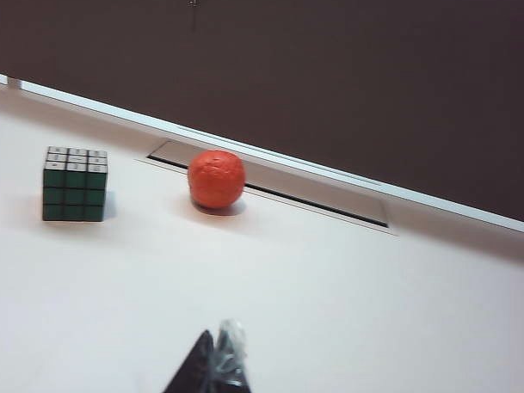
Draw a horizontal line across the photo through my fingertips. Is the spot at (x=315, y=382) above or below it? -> below
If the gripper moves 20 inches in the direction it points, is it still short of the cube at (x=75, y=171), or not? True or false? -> false
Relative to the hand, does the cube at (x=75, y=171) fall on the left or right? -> left
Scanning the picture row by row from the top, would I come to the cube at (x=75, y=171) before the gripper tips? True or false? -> true
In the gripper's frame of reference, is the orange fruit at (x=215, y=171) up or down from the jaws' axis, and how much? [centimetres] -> down: 14.1 centimetres
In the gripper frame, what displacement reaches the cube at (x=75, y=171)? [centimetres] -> left: 16.8 centimetres, then down: 10.4 centimetres, then forward: 26.3 centimetres
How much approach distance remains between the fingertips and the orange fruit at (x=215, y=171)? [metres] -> 0.331 metres
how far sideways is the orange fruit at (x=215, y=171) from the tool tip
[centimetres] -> left: 4.2 centimetres
